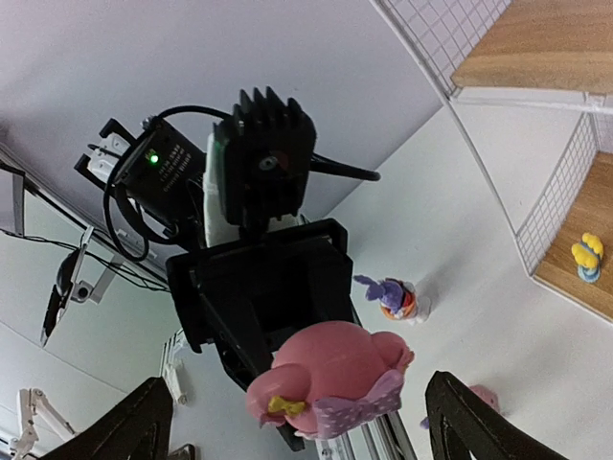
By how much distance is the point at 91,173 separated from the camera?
390mm

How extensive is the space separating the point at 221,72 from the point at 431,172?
1.321 feet

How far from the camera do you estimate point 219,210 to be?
0.155 meters

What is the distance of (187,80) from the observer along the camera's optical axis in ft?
1.699

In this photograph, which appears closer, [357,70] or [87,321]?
[357,70]

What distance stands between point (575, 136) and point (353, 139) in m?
0.425

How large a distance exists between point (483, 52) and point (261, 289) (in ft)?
0.631

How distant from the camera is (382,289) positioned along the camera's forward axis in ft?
1.150

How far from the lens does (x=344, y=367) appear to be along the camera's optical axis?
0.089 meters

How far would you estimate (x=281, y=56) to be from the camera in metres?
0.527

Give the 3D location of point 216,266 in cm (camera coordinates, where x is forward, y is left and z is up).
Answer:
(15.2, 3.9, -1.7)

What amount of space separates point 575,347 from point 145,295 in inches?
48.94

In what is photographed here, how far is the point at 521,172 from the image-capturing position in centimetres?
38.0

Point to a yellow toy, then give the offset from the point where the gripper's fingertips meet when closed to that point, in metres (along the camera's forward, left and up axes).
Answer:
[586, 259], offset (0.119, -0.253, 0.027)

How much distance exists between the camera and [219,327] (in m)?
0.136

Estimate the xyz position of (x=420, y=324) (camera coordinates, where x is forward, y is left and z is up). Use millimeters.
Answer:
(376, -149, -115)

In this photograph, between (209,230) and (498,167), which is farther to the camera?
(498,167)

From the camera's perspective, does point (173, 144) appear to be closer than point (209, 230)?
No
